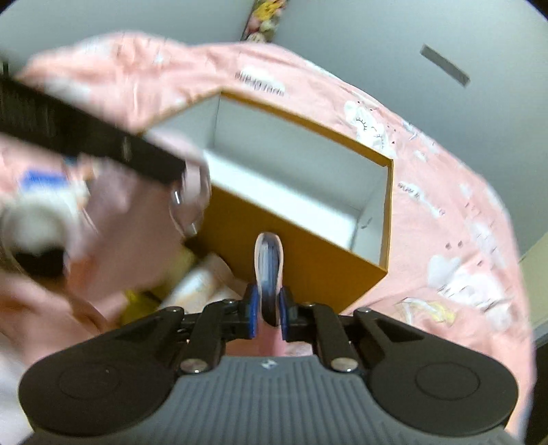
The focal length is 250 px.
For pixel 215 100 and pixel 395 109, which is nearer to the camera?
pixel 215 100

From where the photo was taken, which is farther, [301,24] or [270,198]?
[301,24]

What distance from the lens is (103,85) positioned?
346 millimetres

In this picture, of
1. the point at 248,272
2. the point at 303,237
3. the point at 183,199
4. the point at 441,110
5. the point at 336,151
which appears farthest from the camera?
the point at 441,110

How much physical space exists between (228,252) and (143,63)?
0.56 meters

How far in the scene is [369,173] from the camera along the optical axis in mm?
351

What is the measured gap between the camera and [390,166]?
1.026ft

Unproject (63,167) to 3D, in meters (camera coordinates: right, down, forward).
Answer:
(-0.282, -0.090, 0.256)

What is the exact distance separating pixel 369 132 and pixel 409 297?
0.58m

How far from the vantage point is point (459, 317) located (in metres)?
0.22

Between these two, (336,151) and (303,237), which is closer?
(303,237)

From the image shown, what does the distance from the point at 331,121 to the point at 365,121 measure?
6.58 inches

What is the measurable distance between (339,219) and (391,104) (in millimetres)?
1685

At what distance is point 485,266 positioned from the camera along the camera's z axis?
357 millimetres

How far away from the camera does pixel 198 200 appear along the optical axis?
143 mm

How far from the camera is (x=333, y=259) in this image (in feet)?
0.66

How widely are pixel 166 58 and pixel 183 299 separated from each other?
614 mm

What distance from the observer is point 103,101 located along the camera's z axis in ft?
1.07

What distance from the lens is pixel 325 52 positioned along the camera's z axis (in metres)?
1.58

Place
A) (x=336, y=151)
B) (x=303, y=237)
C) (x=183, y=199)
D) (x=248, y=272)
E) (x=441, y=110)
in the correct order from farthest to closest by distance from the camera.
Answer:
(x=441, y=110), (x=336, y=151), (x=248, y=272), (x=303, y=237), (x=183, y=199)

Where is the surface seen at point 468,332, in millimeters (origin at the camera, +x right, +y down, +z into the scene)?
(225, 113, 208)

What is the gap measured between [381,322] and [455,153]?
2009 millimetres

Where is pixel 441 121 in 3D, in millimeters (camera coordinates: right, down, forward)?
(1231, -804, 1397)
